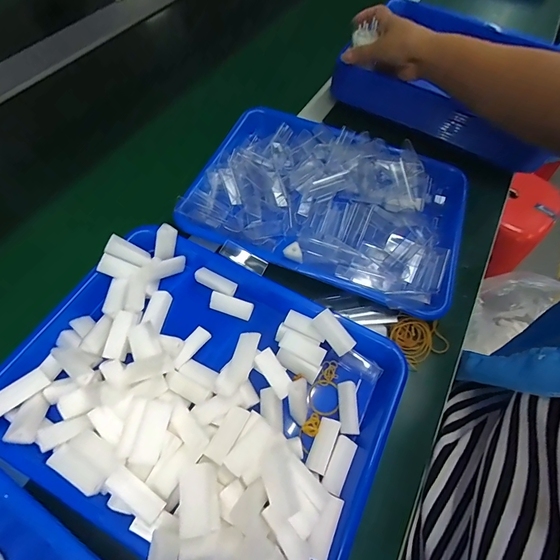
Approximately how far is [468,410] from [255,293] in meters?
0.243

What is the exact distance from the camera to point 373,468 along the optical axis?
0.308 m

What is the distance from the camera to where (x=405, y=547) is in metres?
0.287

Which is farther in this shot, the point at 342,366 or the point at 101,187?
the point at 101,187

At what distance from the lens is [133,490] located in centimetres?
25.5

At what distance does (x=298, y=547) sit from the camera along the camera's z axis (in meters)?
0.256

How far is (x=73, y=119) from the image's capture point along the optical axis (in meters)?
1.338

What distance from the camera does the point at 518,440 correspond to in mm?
250

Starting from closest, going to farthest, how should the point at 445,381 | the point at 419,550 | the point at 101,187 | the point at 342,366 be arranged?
1. the point at 419,550
2. the point at 342,366
3. the point at 445,381
4. the point at 101,187

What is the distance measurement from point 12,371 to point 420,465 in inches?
16.92

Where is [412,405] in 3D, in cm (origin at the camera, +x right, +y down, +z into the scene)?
(16.6, 15.7, 43.0)

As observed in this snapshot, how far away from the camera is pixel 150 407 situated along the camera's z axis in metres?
0.270

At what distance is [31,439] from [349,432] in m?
0.267

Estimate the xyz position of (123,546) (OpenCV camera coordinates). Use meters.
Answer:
(-0.114, 0.195, 0.252)

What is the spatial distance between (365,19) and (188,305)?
1.465ft

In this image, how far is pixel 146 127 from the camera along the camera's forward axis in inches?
55.63

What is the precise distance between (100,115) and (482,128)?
141.2 centimetres

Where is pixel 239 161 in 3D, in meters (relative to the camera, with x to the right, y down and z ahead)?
(-0.051, -0.151, 0.437)

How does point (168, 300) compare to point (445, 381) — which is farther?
point (445, 381)

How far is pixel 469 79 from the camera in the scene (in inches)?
16.38

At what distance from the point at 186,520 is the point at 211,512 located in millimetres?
24

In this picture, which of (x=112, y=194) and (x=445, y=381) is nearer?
(x=445, y=381)

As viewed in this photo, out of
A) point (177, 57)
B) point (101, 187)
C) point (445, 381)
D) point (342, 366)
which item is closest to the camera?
point (342, 366)
